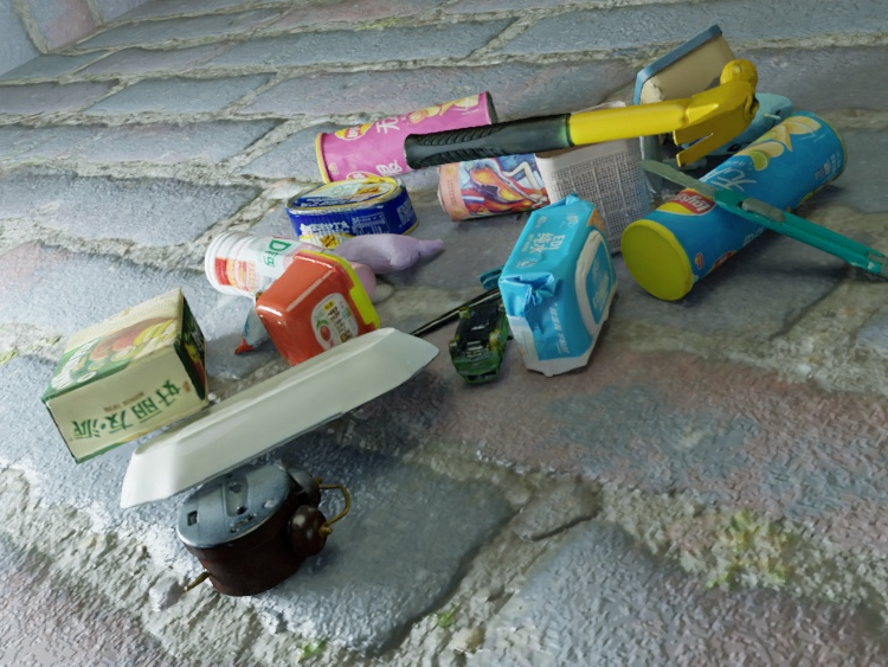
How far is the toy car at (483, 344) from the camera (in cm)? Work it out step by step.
Edge pixels: (497, 293), (469, 383)
Real span parallel to the image plane ~ 7.6 cm
Span in pixels = sqrt((497 - 469)**2 + (383 - 293)**2) = 94 px
Focal length ~ 1090 px
Depth = focal length * real span / span in pixels = 1090 * 7.6 / 94 = 88.1 cm
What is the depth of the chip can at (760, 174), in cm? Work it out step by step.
Edge pixels: (632, 277), (830, 125)
Real span parallel to the image plane ~ 20.8 cm
Span in pixels = sqrt((830 - 632)**2 + (277 - 125)**2) = 250 px
Depth = focal length * real span / span in pixels = 1090 * 20.8 / 250 = 90.7 cm
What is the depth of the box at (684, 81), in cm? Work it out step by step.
Edge pixels: (722, 31), (641, 145)
Real span parallel to the image plane ~ 13.4 cm
Span in pixels = sqrt((722 - 641)**2 + (145 - 31)**2) = 140 px
Depth = focal length * real span / span in pixels = 1090 * 13.4 / 140 = 104.3 cm
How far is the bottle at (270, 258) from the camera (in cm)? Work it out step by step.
Edge pixels: (215, 237), (327, 254)
Real span parallel to the image plane ~ 11.2 cm
Span in pixels = sqrt((327 - 215)**2 + (254 - 237)**2) = 113 px
Depth = focal length * real span / span in pixels = 1090 * 11.2 / 113 = 108.0 cm
